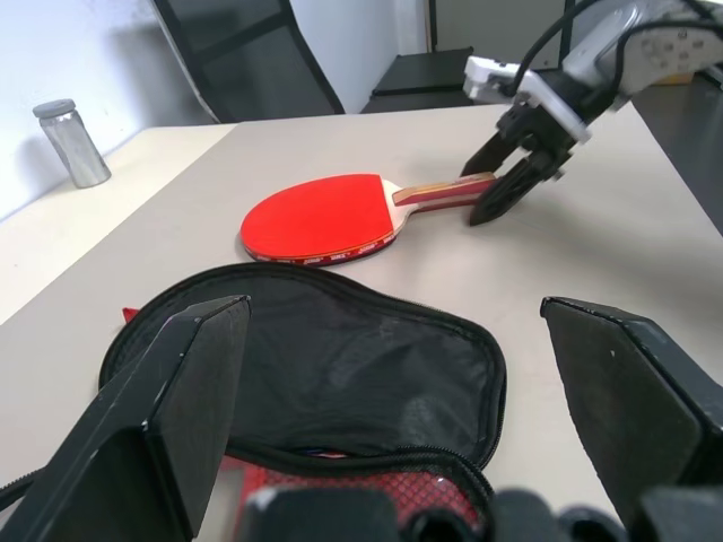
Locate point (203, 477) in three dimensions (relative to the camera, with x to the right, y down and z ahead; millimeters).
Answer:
(-26, 33, 73)

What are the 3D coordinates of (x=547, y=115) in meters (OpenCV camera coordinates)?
(0.146, -0.126, 0.347)

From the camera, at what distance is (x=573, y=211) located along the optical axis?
1.269 feet

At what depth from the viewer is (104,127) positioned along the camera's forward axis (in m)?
0.685

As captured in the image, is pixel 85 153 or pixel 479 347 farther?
pixel 85 153

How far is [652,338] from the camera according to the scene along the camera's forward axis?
7.2 centimetres

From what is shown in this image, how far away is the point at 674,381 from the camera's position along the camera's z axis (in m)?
0.064

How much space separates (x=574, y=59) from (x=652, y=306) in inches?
7.78

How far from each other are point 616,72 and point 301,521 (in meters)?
0.384

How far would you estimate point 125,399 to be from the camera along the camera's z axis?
2.42 inches

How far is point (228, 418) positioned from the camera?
85 millimetres

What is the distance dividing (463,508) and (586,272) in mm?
210

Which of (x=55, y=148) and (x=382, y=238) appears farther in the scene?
(x=55, y=148)

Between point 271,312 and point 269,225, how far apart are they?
13.2cm

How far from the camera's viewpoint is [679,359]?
0.222ft

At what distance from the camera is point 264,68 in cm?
86.3

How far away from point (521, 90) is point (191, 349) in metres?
0.345

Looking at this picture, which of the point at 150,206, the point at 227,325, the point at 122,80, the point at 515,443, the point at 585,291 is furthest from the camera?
the point at 122,80

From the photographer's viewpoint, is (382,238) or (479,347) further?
(382,238)

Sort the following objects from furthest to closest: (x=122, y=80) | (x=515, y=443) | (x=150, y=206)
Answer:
(x=122, y=80), (x=150, y=206), (x=515, y=443)

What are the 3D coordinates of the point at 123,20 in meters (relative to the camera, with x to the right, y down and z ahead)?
(-0.384, -0.415, 0.711)

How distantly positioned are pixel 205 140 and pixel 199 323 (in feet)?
2.227

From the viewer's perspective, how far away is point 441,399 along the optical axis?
24.5 cm
